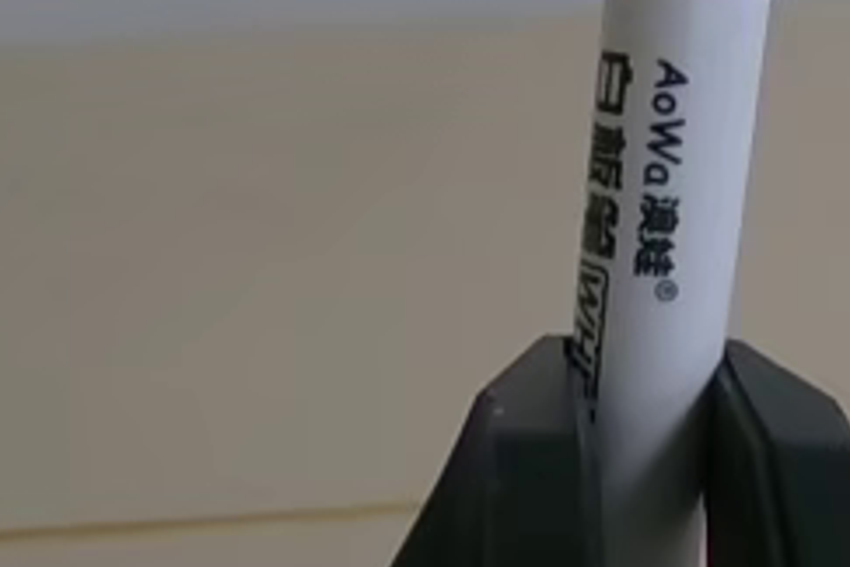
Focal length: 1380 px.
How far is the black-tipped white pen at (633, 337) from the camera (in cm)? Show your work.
True size ≈ 1.3 cm
Edge pixels: (574, 331), (720, 347)
Size in pixels = √((720 − 574)² + (347 − 331)²) = 147 px
Depth = focal length × true size ÷ size in pixels = 1380 × 1.3 ÷ 147 = 12.2 cm
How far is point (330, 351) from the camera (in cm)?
55.5
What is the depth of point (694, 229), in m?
0.117
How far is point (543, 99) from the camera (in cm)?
80.7
